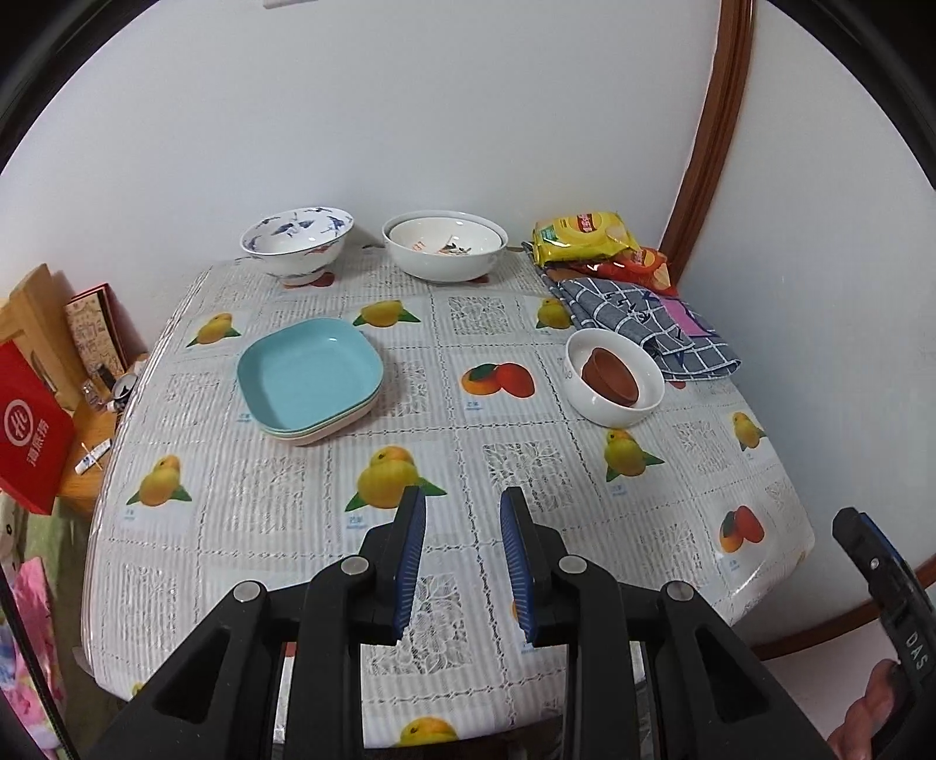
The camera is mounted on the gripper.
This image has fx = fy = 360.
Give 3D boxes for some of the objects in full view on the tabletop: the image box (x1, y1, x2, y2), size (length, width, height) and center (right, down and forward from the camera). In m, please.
white bowl: [261, 393, 378, 447]; [0.112, 0.024, 0.026]; [-0.136, 0.048, 0.313] m

